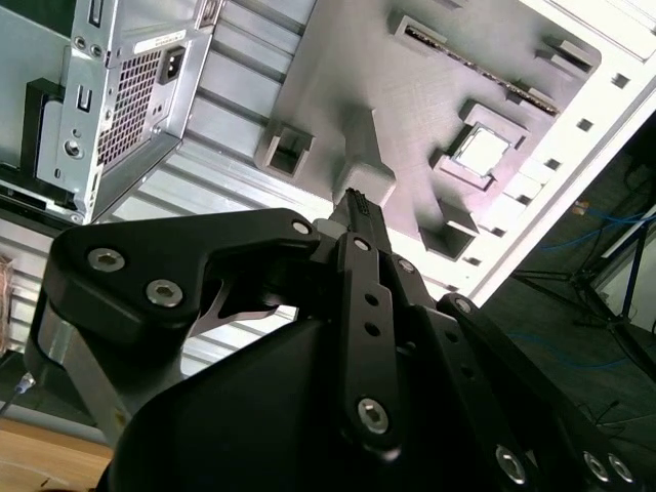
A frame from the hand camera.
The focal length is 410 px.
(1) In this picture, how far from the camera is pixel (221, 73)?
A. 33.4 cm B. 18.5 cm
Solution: A
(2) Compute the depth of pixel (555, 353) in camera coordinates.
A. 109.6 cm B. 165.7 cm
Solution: B
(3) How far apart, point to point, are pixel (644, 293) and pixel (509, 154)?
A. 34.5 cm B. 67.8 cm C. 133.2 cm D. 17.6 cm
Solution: C
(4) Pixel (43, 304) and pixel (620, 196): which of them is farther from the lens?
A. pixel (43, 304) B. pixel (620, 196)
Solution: B
